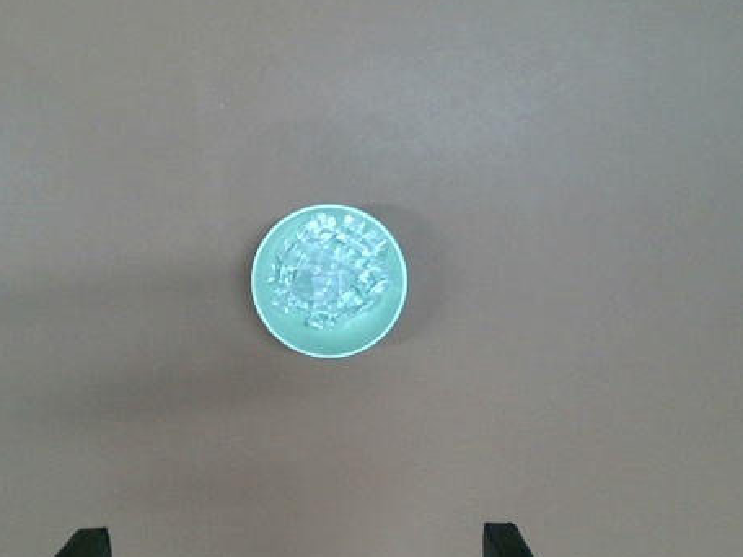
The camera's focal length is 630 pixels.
Tell me: which way should the gripper move sideways to line up with the bowl at (261, 302), left or right?
left
Which vertical direction in the image should the gripper move in to line up with the bowl at (261, 302)?
up
Is the ice within 170 mm of the gripper fingertips along a straight line? Return a boolean.
False
